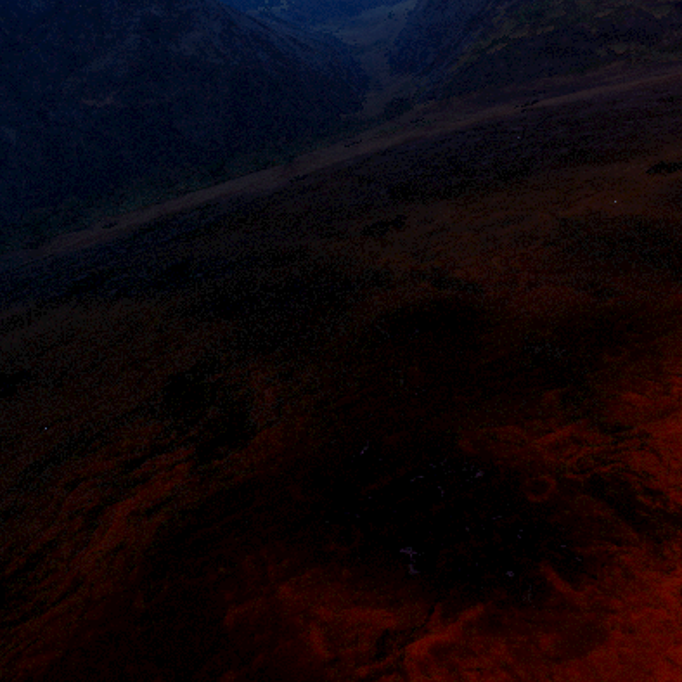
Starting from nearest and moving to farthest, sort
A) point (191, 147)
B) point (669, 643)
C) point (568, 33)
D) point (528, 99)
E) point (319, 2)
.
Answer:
point (669, 643) < point (528, 99) < point (568, 33) < point (191, 147) < point (319, 2)

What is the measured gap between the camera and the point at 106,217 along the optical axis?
709 inches

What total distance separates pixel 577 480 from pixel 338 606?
131 cm

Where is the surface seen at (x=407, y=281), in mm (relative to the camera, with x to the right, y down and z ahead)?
(665, -605, 5852)

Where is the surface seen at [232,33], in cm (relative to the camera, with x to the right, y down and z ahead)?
(-545, -1504, 2780)

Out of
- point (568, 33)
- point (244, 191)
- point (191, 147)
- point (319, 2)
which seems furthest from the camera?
point (319, 2)

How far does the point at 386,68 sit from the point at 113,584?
36996 mm

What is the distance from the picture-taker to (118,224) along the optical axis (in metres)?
16.1

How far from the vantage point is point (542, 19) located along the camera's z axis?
71.9ft

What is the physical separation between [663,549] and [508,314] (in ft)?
8.42

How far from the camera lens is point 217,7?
95.1 ft

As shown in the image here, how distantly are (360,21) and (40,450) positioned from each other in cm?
5195

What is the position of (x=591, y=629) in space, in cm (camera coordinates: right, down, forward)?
(90, 106, 204)

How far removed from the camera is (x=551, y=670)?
1.92m

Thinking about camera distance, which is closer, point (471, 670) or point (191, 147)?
point (471, 670)

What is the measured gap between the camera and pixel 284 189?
46.0 ft

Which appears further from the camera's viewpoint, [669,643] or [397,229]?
[397,229]

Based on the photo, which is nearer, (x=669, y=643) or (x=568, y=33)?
(x=669, y=643)

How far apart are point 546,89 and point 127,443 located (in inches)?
779

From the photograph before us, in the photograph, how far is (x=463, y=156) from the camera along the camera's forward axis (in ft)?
39.6

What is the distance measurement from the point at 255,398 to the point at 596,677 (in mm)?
2899

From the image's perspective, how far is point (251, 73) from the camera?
26.7 m

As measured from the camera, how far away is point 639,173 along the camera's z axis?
23.9 feet
